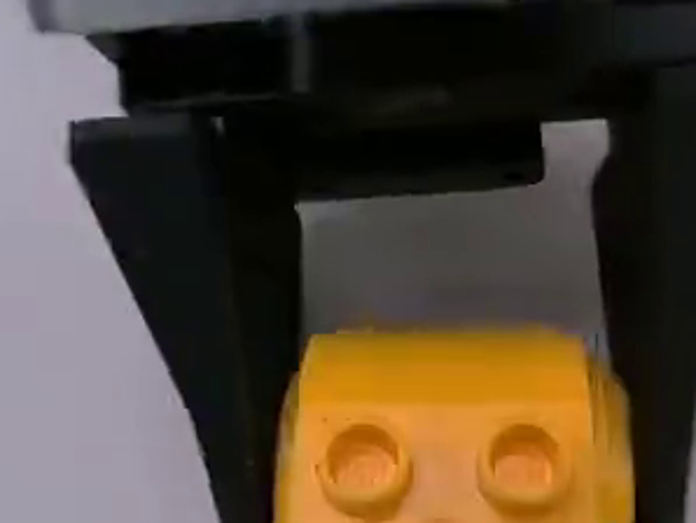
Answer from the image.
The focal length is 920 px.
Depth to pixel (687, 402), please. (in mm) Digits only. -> 128
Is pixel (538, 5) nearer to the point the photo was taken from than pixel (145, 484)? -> Yes
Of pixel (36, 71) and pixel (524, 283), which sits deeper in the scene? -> pixel (36, 71)
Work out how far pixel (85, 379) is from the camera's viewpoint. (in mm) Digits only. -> 195
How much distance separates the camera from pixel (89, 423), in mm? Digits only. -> 189
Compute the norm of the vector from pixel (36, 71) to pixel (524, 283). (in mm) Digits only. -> 145
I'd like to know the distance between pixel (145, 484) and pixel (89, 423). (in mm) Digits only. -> 19
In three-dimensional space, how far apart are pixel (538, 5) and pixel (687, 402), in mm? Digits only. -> 60
